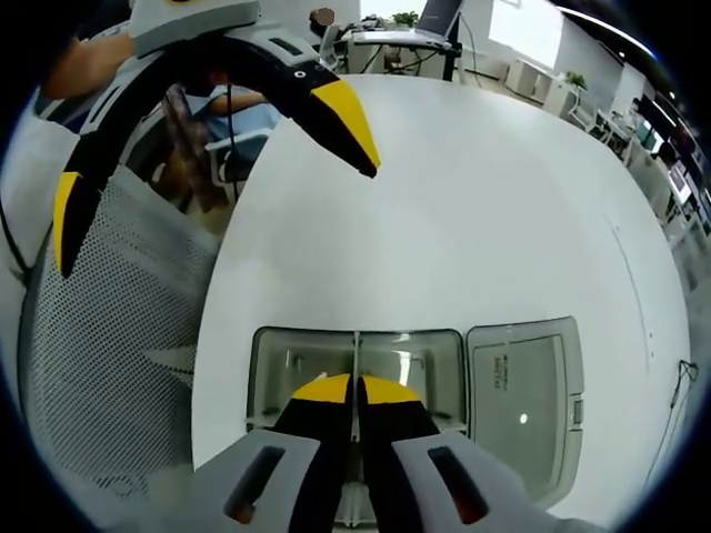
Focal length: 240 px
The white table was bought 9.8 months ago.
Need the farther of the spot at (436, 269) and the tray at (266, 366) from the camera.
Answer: The spot at (436, 269).
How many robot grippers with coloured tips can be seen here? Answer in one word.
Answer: Two
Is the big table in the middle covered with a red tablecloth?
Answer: No, it's bare and white.
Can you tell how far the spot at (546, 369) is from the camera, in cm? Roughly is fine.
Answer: 12 centimetres.
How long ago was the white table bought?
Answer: 9.8 months ago
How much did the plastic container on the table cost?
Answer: I can't tell its price from a photo.
